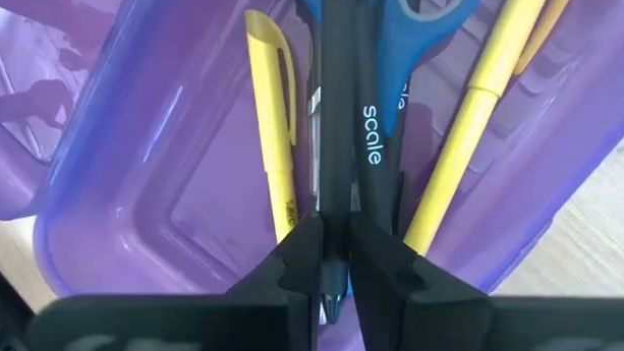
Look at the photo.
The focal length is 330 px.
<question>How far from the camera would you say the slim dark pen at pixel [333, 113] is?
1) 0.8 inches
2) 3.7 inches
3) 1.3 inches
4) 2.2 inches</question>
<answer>2) 3.7 inches</answer>
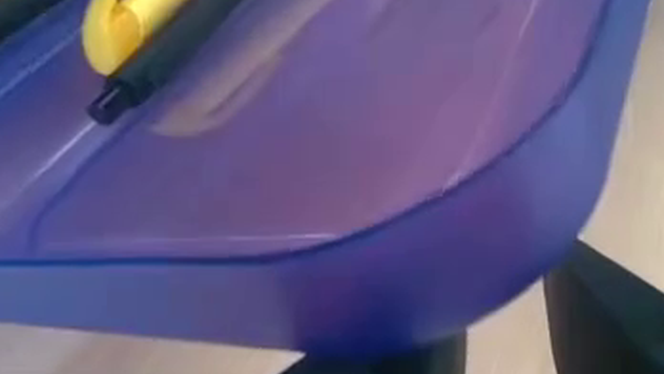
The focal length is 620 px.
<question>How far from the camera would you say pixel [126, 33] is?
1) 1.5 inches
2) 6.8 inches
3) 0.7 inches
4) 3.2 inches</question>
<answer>2) 6.8 inches</answer>
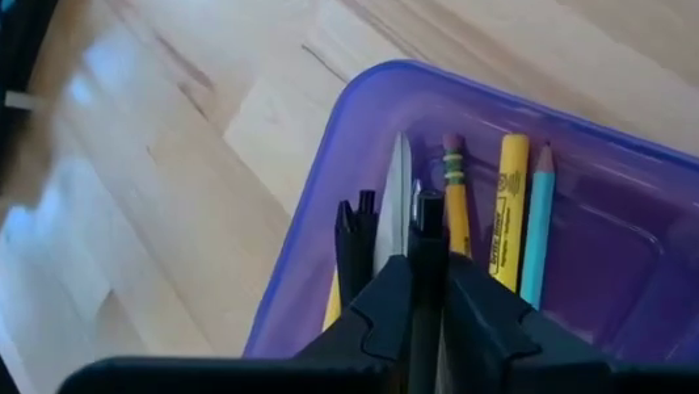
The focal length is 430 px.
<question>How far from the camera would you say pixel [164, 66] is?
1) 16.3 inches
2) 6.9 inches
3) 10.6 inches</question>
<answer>3) 10.6 inches</answer>
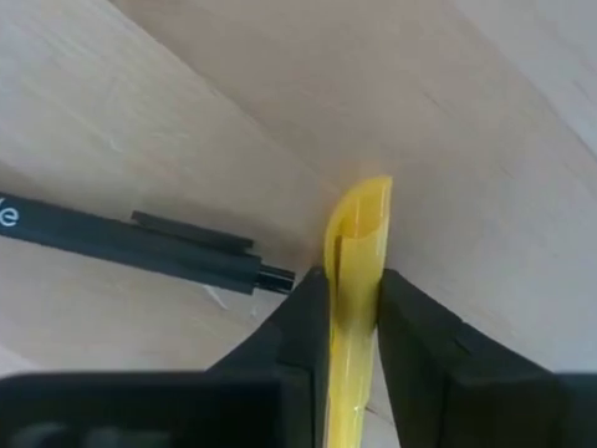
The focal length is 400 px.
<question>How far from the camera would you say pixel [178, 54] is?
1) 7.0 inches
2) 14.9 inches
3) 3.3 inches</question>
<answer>3) 3.3 inches</answer>
